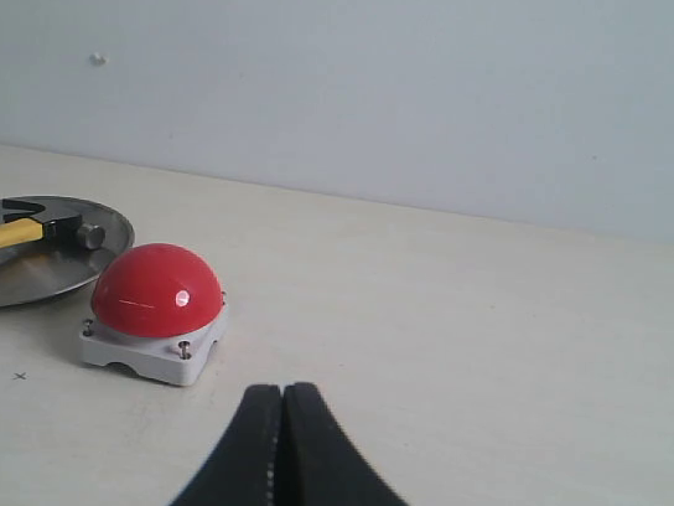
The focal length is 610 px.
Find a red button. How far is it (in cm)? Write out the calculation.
Pixel: (157, 289)
Edges: (94, 290), (221, 290)
Apparent size = 221 - 94 = 127 px
Physical size ≈ 8.5 cm
Depth = focal length × physical size / apparent size = 610 × 8.5 / 127 = 40.8 cm
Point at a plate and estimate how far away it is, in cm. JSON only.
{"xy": [34, 270], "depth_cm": 54.4}
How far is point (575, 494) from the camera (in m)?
0.351
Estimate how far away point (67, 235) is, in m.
0.571
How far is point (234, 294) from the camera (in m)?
0.521
